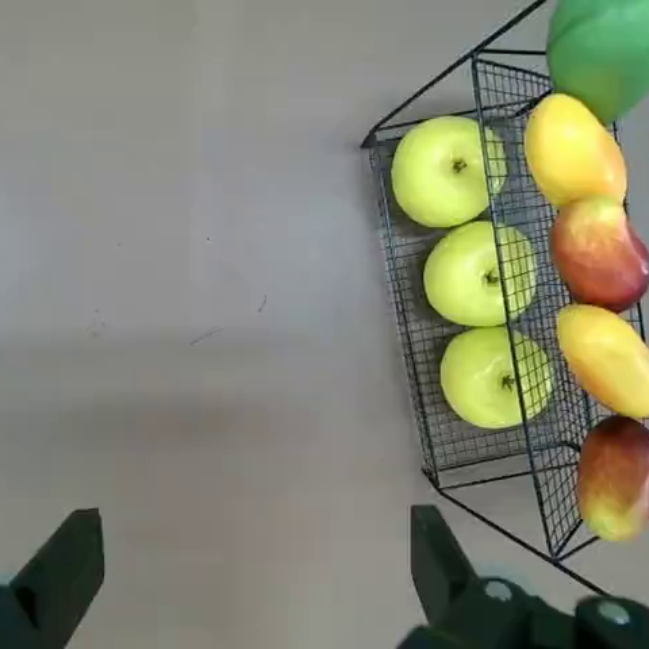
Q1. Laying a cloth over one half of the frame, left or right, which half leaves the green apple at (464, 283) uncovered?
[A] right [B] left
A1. [B] left

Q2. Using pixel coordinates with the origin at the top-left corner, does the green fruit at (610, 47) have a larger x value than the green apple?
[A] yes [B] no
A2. [A] yes

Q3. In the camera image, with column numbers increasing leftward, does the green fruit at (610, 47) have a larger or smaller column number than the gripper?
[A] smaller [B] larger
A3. [A] smaller

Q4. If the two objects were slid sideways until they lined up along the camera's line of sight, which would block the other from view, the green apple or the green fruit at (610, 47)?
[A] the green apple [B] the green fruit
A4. [B] the green fruit

